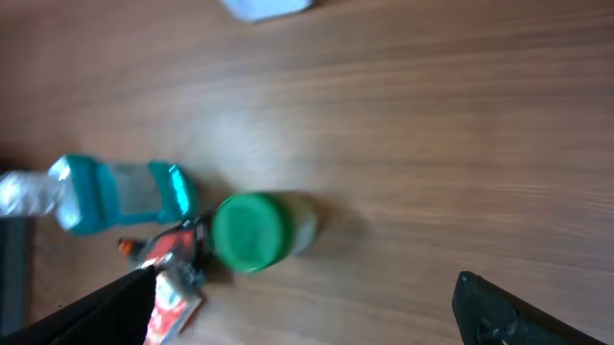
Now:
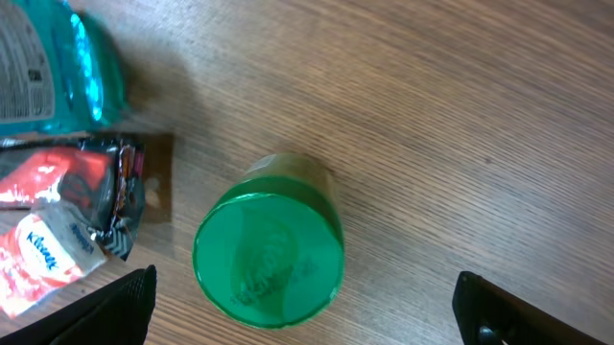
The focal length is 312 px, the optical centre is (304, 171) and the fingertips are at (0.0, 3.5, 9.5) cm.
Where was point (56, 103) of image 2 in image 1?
[162, 202]
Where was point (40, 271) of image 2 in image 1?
[166, 307]
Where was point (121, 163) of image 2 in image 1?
[197, 232]
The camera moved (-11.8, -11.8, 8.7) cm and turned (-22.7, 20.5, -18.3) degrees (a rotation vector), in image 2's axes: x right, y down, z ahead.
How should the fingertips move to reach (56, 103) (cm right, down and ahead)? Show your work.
In image 1: (162, 202)
Lens distortion: small
Without the rotation = (162, 202) rotated by (22.7, -20.5, 18.3) degrees = (-9, -23)
Shift in y = -23 - 103 = -126 px
Pixels from centre = -23 - 171 = -194 px
Depth = (focal length * move down - pixels from centre * move ahead) / shift = (312 * (-11.8) - (-194) * 8.7) / (-126) = (-3681.6 - (-1687.8)) / (-126) = -1993.8 / (-126) = 15.8 cm
Right of the camera ≈ -12.7 cm
Down from the camera ≈ -3.5 cm
Offset = (right, down, depth) - fingertips = (-12.7, -3.5, 15.8) - (0.0, 3.5, 9.5) = (-12.7, -7.0, 6.3) cm
Between the fingers? no
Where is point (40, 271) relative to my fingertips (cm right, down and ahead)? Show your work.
In image 1: (166, 307)
Lens distortion: small
Without the rotation = (166, 307) rotated by (22.7, -20.5, 18.3) degrees = (-9, 115)
Shift in y = 115 - 271 = -156 px
Pixels from centre = 115 - 171 = -56 px
Depth = (focal length * move down - pixels from centre * move ahead) / shift = (312 * (-11.8) - (-56) * 8.7) / (-156) = (-3681.6 - (-487.2)) / (-156) = -3194.4 / (-156) = 20.5 cm
Right of the camera ≈ -17.5 cm
Down from the camera ≈ 6.6 cm
Offset = (right, down, depth) - fingertips = (-17.5, 6.6, 20.5) - (0.0, 3.5, 9.5) = (-17.5, 3.1, 11.0) cm
Between the fingers? no
